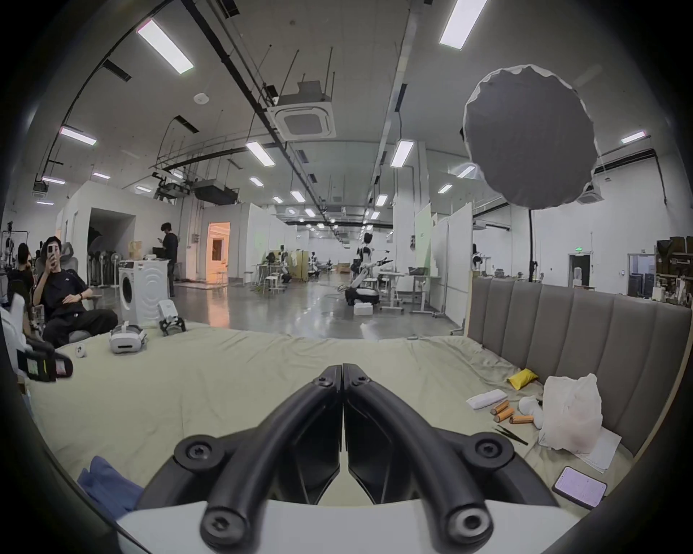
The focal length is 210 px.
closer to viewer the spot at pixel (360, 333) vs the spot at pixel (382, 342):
The spot at pixel (382, 342).
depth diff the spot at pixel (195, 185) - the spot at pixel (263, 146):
1.4 meters.
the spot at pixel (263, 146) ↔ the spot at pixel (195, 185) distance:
3.4 meters.
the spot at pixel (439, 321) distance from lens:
3.1 meters.
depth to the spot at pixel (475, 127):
0.7 meters.
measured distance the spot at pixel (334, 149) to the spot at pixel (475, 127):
6.5 meters.
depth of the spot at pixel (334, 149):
6.0 meters.
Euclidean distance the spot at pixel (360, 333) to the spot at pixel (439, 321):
1.4 meters.
